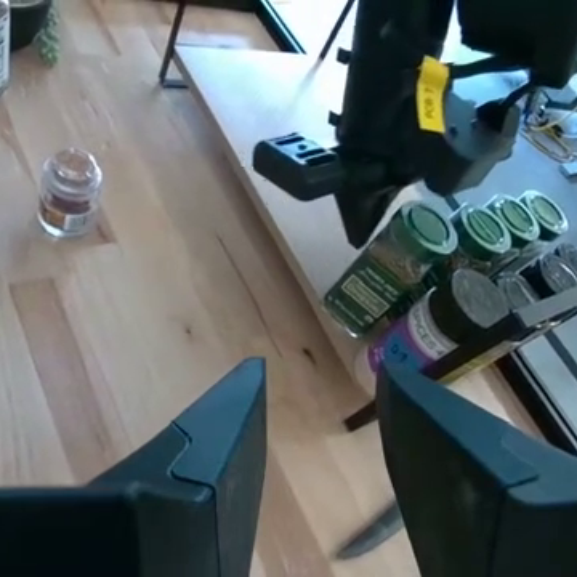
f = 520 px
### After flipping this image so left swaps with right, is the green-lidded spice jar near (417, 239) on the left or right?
Left.

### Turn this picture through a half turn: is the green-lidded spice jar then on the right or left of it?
Left.

